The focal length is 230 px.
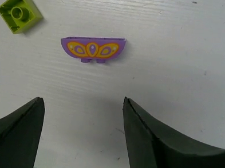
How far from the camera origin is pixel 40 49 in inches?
9.92

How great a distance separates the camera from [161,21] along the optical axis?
0.235 meters

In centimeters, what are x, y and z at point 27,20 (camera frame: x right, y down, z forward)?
(-9.2, -6.9, 23.2)

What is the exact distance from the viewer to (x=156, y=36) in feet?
0.787

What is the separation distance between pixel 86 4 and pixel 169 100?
140mm

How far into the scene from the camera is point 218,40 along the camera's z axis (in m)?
0.237

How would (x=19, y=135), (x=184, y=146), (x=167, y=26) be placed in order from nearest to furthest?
1. (x=184, y=146)
2. (x=19, y=135)
3. (x=167, y=26)

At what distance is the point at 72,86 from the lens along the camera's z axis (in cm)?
26.0

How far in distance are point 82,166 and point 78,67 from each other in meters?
0.129

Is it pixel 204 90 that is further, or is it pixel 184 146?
pixel 204 90

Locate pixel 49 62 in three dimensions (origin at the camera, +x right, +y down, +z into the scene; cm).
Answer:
(-7.3, -2.5, 25.5)

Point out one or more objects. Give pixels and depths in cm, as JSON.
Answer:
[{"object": "yellow-green lego", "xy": [19, 12], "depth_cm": 23.1}]

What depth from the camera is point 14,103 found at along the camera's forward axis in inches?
10.70

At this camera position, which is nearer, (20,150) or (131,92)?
(20,150)

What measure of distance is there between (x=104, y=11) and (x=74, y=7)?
0.107 feet

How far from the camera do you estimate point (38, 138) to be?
12.9 cm

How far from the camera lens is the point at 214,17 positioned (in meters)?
0.231

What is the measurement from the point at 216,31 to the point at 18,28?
206 millimetres
